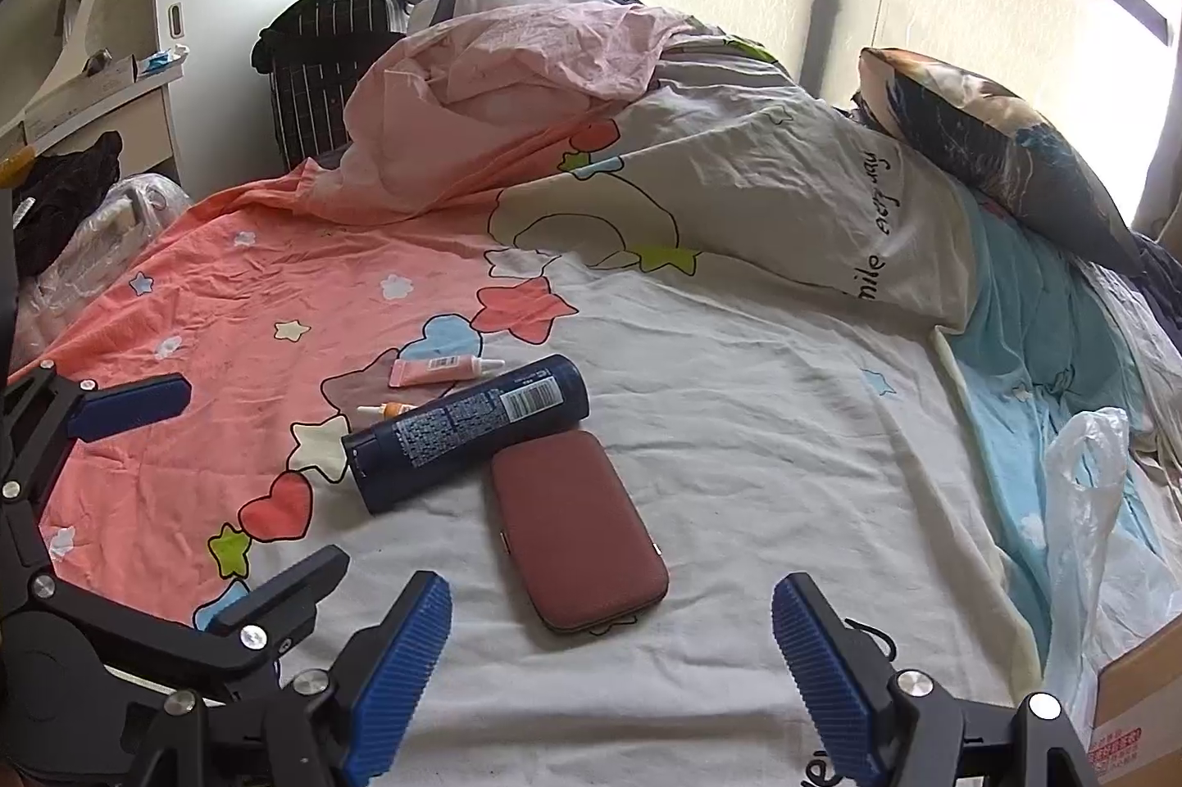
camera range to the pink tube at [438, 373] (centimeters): 30.3
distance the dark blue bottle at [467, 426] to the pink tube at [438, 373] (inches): 3.0
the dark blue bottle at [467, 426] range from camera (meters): 0.248
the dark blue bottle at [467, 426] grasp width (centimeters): 4.0
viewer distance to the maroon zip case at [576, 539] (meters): 0.226
